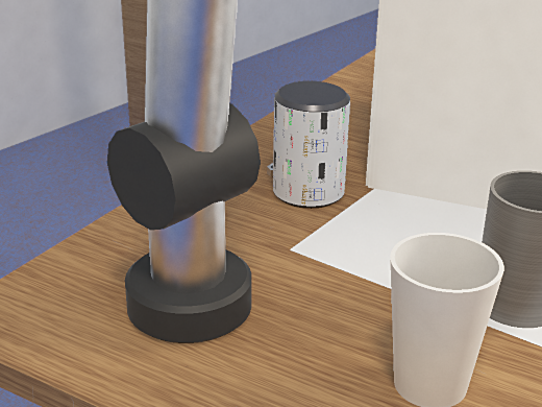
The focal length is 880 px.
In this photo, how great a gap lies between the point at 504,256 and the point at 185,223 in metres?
0.25

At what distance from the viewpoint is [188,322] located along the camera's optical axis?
675 millimetres

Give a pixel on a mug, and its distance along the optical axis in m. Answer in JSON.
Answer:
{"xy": [538, 243], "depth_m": 0.672}

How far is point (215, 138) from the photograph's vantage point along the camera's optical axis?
2.077ft

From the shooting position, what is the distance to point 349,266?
2.590 feet

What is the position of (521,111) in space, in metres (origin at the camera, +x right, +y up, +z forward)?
(0.238, 0.088, 0.831)

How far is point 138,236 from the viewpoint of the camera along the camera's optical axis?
32.77 inches

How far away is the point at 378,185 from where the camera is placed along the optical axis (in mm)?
922

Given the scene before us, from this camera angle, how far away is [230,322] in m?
0.69

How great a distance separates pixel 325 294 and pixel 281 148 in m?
0.18

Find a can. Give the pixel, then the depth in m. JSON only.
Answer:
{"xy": [310, 143], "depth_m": 0.847}

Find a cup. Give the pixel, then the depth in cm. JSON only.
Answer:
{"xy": [440, 316], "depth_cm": 57.6}

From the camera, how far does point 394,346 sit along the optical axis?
62.5 cm

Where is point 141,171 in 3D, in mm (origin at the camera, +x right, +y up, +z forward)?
(-92, 23, 636)

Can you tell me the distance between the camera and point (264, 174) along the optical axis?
0.95 meters
